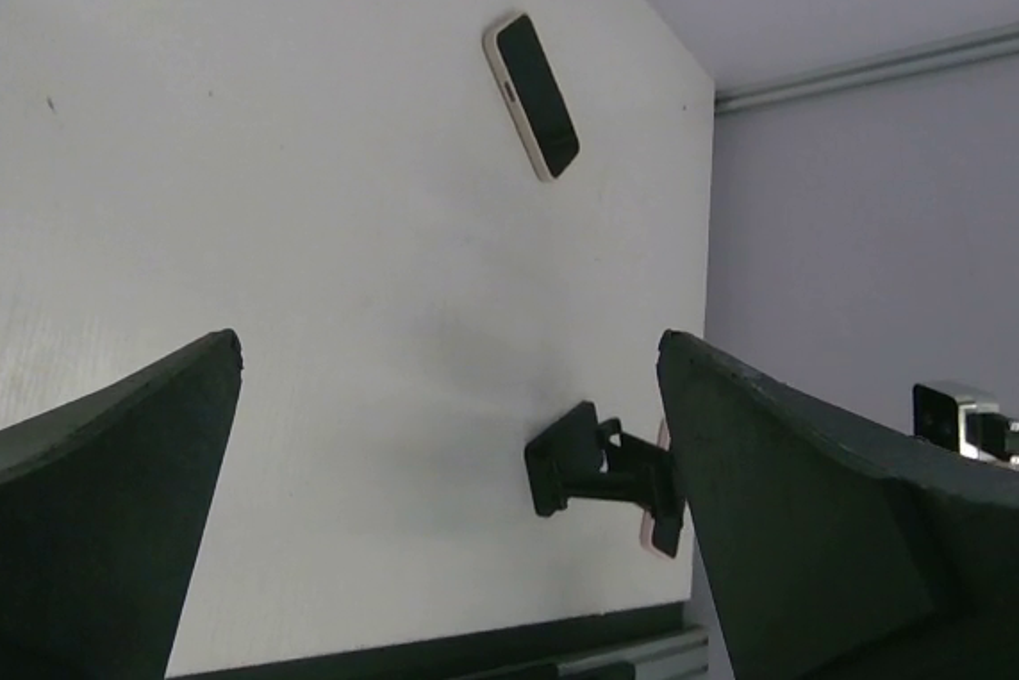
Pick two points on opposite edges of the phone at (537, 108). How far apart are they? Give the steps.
Physical size: about 15.0 cm
Endpoints: (501, 20), (563, 170)
Size in the image = sqrt((563 - 501)^2 + (170 - 20)^2) = 162 px
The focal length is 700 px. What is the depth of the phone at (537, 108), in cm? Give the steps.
Depth = focal length * physical size / size in the image = 700 * 15.0 / 162 = 64.8 cm
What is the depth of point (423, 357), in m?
0.53
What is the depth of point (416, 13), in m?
0.55
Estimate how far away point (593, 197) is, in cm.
73.1
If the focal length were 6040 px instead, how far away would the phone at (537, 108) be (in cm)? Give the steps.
Depth = focal length * physical size / size in the image = 6040 * 15.0 / 162 = 559.3 cm
